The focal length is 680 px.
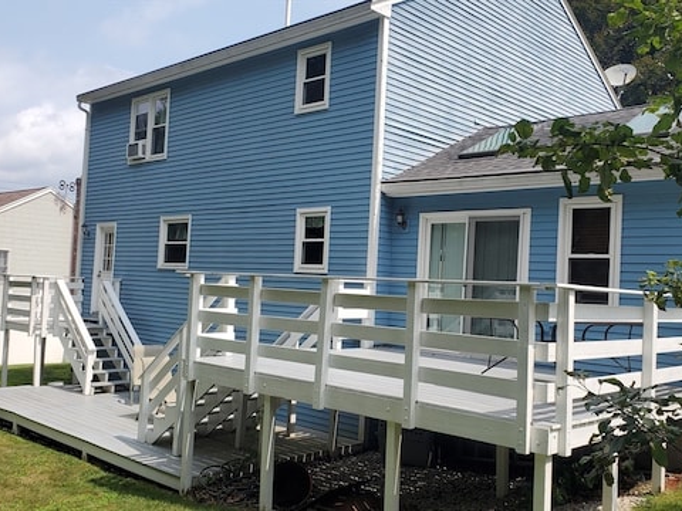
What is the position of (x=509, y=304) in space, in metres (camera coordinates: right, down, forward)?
(1.28, 0.37, 5.11)

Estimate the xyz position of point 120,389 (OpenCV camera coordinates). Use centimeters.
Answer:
(-412, 251, 1300)

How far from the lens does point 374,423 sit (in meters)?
9.78

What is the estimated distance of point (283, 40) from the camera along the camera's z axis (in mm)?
11474

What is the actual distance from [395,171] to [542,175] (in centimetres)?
258

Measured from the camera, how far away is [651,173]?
743 centimetres

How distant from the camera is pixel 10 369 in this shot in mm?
18478

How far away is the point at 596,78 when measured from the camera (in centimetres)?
1492

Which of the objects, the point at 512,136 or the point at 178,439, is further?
the point at 178,439

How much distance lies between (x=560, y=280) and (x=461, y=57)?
189 inches

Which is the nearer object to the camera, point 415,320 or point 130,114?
point 415,320

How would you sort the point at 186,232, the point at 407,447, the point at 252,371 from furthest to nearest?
the point at 186,232 → the point at 407,447 → the point at 252,371

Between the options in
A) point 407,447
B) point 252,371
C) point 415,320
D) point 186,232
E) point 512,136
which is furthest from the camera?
point 186,232

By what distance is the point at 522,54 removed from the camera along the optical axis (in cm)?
1285

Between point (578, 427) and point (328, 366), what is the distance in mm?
2398

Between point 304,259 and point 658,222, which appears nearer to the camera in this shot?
point 658,222

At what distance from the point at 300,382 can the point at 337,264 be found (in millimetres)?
3929

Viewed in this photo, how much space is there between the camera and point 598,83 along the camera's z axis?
15.0 meters

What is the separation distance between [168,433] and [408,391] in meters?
4.68

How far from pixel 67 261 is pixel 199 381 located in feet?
76.6

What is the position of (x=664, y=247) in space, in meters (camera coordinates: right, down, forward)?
(3.76, -0.09, 7.74)

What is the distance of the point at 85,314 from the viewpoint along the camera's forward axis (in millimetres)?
16114

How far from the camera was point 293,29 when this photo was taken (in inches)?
441
